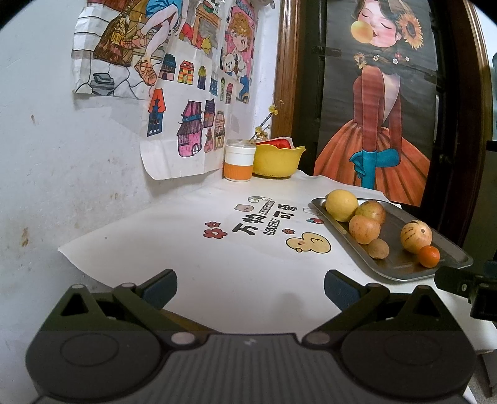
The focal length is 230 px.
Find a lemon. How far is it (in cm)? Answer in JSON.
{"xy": [341, 204], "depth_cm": 36.7}
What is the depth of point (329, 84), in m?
0.885
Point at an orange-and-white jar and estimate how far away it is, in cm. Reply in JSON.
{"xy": [238, 164], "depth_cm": 59.7}
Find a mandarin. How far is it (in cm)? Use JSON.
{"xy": [428, 256], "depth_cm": 23.1}
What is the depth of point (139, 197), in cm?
33.5
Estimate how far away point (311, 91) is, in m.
0.919
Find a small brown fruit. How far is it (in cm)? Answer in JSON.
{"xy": [378, 248], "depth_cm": 26.2}
